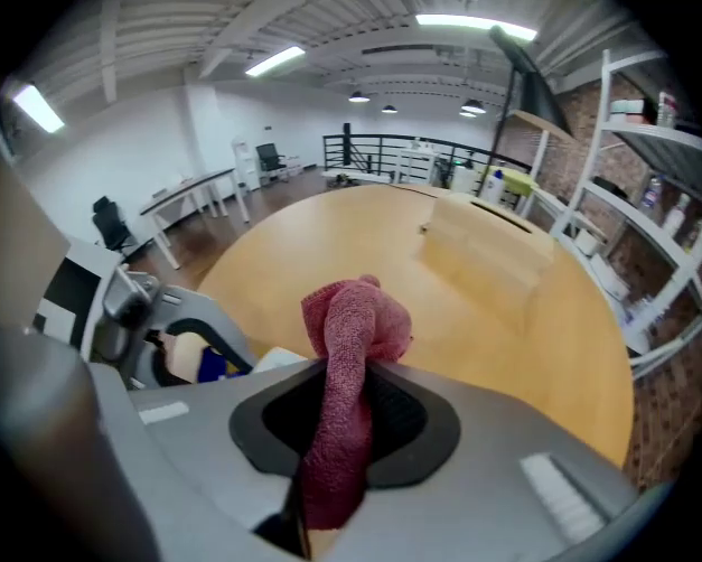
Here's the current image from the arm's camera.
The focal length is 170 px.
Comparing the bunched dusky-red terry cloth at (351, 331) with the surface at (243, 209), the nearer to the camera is the bunched dusky-red terry cloth at (351, 331).
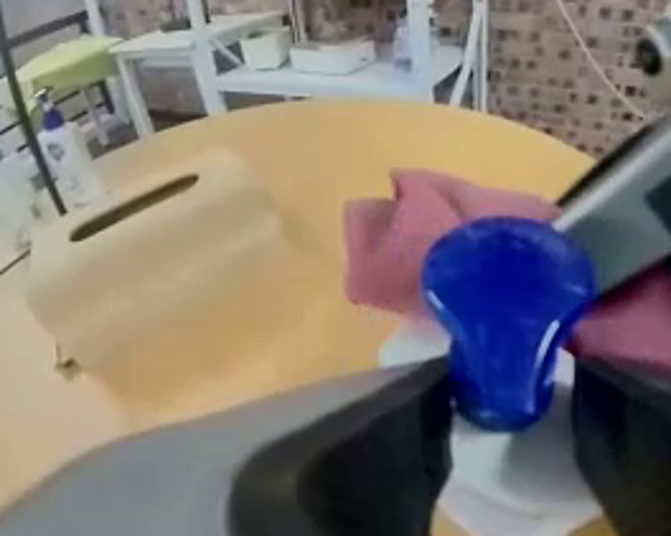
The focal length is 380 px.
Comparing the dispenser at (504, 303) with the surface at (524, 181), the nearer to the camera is the dispenser at (504, 303).
